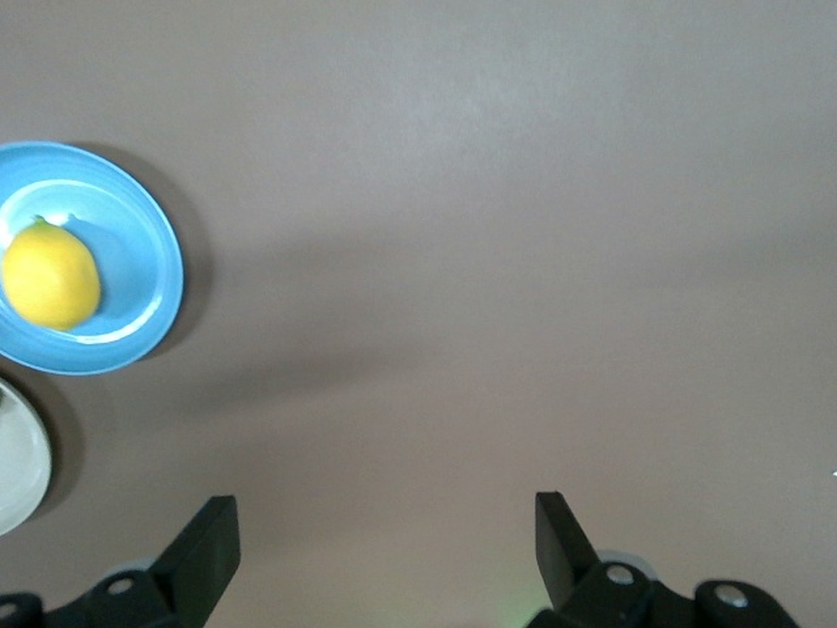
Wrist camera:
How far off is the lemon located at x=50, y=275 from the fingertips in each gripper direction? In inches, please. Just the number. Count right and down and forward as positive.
[-10.8, -2.6, 9.3]
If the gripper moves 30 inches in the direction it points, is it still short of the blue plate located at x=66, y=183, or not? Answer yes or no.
No.
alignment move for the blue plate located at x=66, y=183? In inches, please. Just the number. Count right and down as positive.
[-11.2, -5.5]
